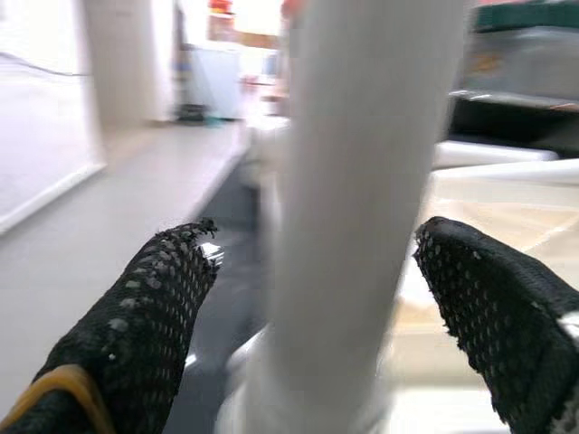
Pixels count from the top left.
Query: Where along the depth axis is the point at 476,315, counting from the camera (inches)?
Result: I'd estimate 2.9 in.
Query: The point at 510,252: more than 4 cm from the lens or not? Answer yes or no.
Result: yes
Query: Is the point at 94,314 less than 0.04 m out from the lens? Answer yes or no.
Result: no
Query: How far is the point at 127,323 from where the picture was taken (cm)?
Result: The point at 127,323 sits about 6.0 cm away.
